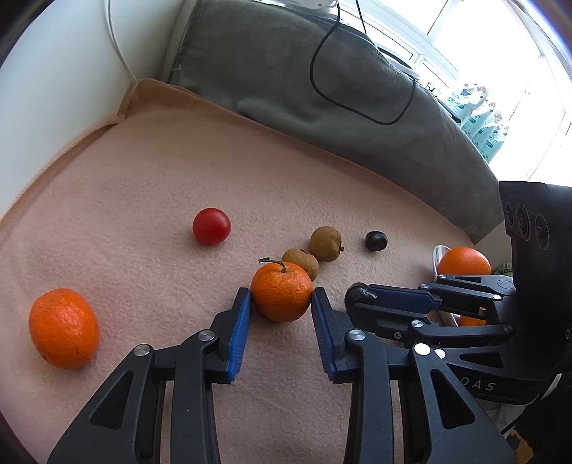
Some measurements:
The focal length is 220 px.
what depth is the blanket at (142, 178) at approximately 154 millimeters
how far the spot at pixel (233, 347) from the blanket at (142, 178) approximately 157 millimeters
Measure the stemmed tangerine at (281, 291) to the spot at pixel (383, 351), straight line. approximately 61 millimeters
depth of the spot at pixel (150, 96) approximately 202 millimeters
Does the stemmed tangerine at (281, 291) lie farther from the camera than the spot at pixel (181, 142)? no
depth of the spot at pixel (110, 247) approximately 108 millimeters
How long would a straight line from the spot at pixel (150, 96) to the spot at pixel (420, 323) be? approximately 352 millimeters
